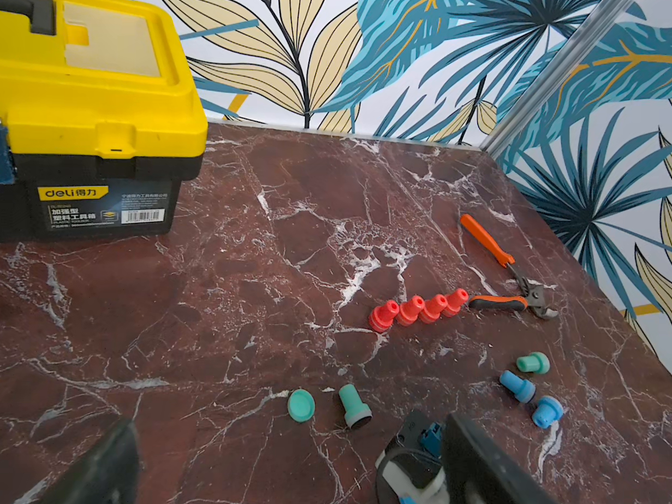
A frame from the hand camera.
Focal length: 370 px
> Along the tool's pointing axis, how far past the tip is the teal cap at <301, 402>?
About 18.6 centimeters, forward only.
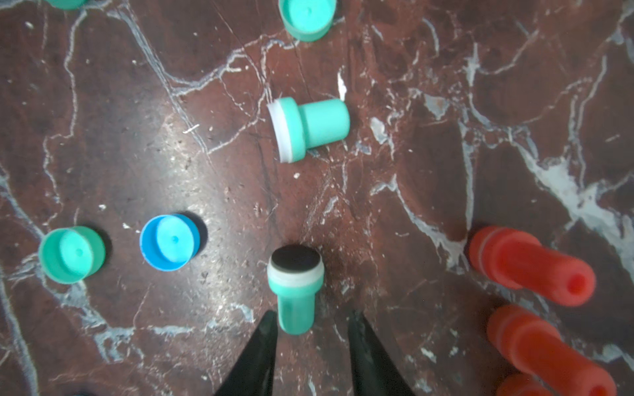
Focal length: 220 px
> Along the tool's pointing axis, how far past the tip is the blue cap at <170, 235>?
About 3.2 centimeters, forward only.
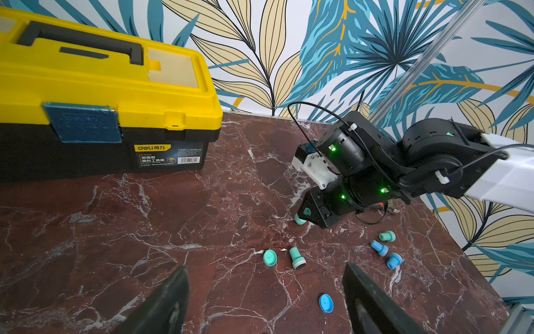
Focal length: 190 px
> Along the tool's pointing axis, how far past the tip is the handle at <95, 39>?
About 26.4 centimeters, forward only.
